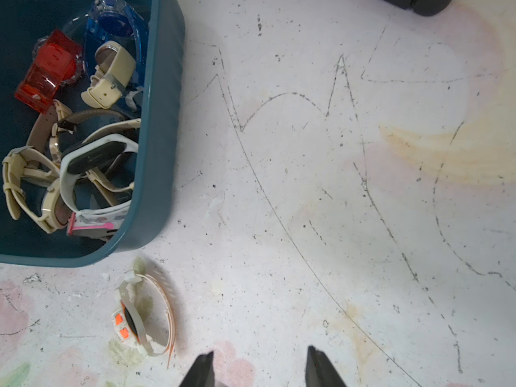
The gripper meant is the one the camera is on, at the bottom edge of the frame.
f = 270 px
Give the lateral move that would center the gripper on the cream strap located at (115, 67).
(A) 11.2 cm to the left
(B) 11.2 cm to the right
A
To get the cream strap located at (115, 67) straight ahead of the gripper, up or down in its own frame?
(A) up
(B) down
A
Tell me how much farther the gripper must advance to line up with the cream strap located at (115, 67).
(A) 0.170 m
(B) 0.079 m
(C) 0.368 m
A
